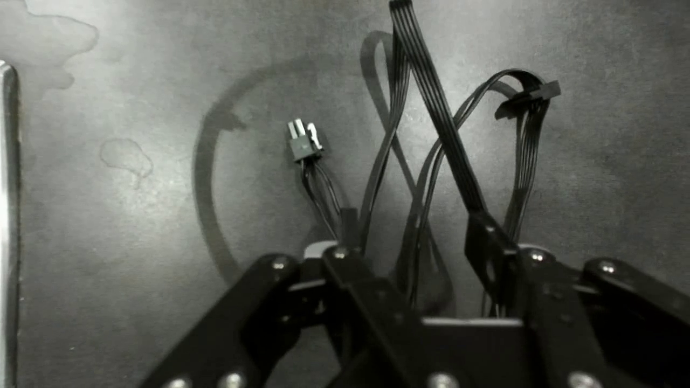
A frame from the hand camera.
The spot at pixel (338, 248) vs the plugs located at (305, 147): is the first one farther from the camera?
No
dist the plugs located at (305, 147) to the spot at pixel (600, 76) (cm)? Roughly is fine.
17 cm
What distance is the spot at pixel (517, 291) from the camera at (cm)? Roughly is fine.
12 cm
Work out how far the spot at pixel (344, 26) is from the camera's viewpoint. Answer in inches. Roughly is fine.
9 in
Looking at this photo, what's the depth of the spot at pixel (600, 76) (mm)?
221 mm
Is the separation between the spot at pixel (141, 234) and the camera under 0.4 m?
Yes
